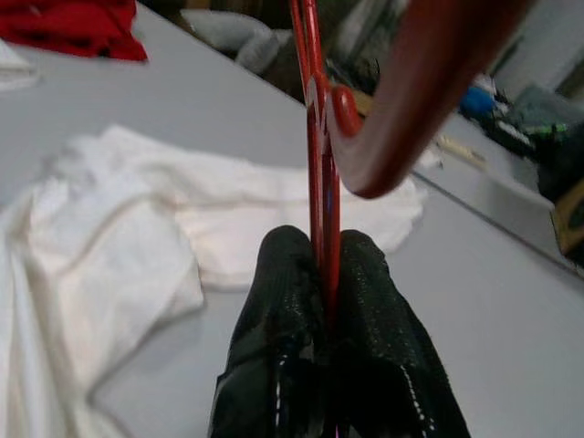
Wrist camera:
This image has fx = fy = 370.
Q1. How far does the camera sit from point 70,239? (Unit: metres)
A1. Roughly 0.286 metres from the viewpoint.

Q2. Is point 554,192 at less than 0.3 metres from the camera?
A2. no

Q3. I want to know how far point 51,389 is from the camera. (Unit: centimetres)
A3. 19.9 centimetres, roughly.

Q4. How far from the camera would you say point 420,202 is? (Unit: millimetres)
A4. Somewhere near 564 millimetres.

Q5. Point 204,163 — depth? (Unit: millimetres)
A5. About 432 millimetres from the camera.

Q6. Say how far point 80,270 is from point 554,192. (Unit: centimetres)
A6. Around 92.5 centimetres.

